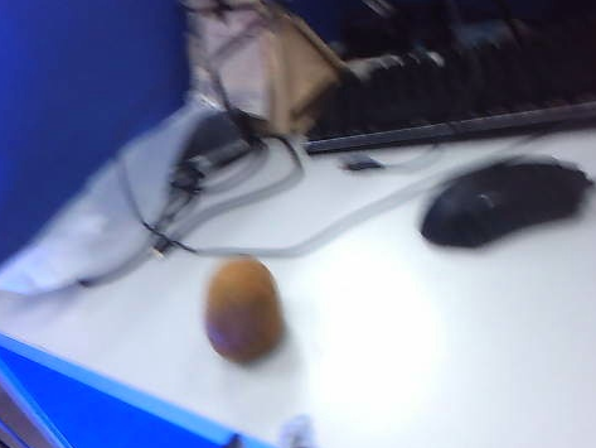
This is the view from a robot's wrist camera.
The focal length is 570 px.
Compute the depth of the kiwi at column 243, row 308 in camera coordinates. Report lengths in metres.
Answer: 0.350
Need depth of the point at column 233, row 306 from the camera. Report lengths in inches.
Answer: 13.8
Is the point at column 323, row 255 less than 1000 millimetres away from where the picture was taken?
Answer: yes
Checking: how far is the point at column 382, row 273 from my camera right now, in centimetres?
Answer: 40.4
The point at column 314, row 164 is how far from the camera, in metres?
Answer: 0.588
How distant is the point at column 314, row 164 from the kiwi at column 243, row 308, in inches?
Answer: 10.6
